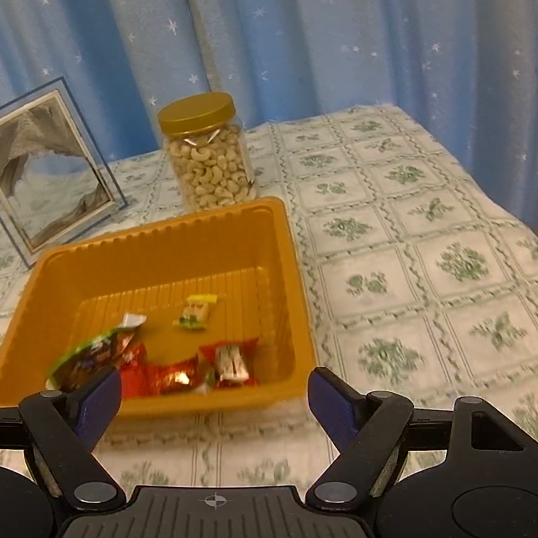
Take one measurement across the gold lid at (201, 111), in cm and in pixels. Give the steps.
True size ≈ 8.8 cm
Edges: (160, 125), (233, 102)
Size in pixels = √((233 − 160)² + (125 − 102)²) = 77 px
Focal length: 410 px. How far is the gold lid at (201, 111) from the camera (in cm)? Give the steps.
Depth = focal length × true size / size in pixels = 410 × 8.8 / 77 = 46.9 cm
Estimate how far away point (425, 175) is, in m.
0.459
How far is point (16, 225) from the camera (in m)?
0.503
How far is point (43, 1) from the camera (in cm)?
58.1
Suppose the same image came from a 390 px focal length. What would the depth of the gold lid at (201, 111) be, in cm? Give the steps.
Depth = focal length × true size / size in pixels = 390 × 8.8 / 77 = 44.6 cm
